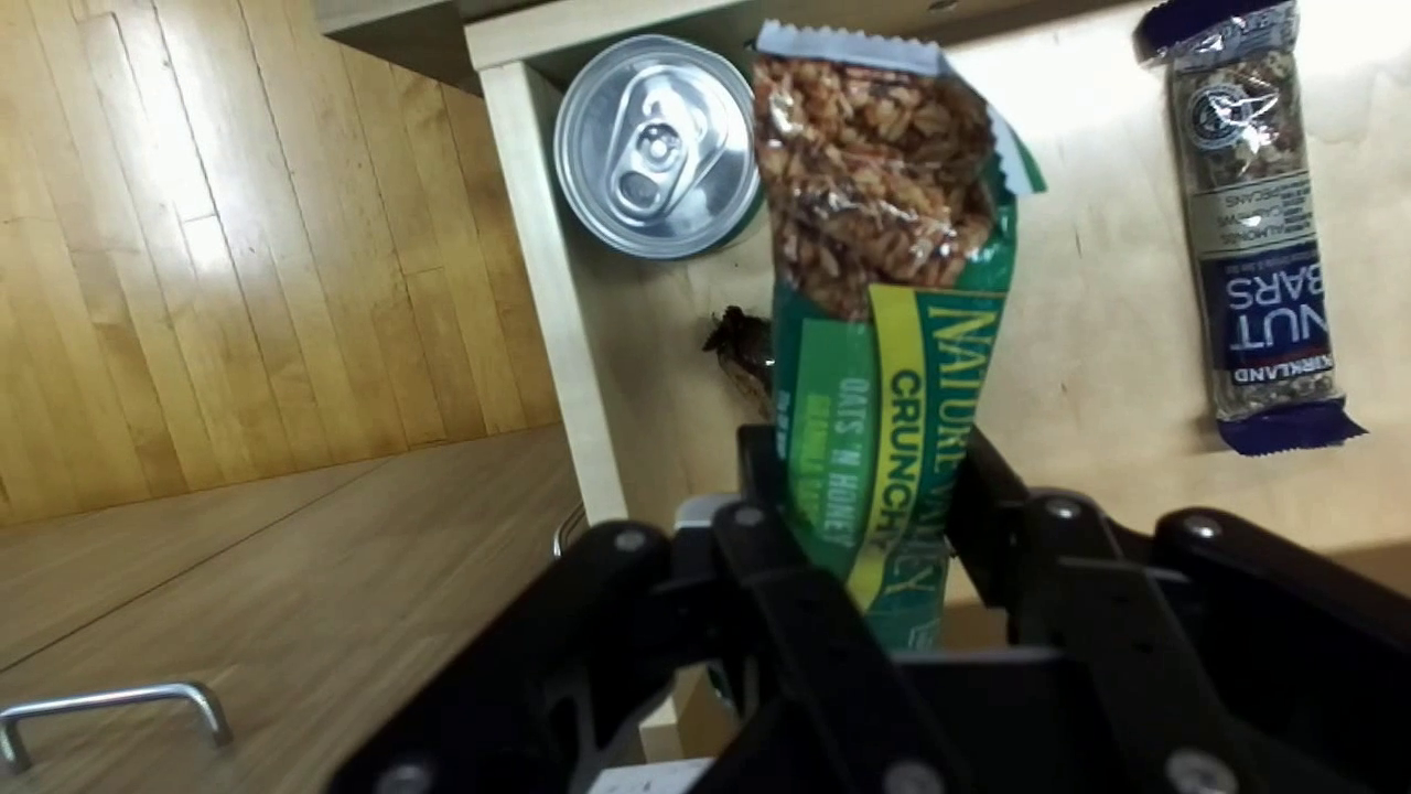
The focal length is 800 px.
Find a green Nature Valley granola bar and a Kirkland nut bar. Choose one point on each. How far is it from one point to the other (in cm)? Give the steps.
Green Nature Valley granola bar: at (898, 169), depth ~ 12.8 cm
Kirkland nut bar: at (1221, 40), depth ~ 26.2 cm
Offset across the image ~ 15.7 cm
Depth offset = 26.2 - 12.8 = 13.4 cm
Straight-line distance = sqrt(offset across the image**2 + depth offset**2) = sqrt(15.7**2 + 13.4**2) = 20.6 cm
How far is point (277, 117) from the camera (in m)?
1.05
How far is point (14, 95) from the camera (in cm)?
108.6
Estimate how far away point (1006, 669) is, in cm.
9.2
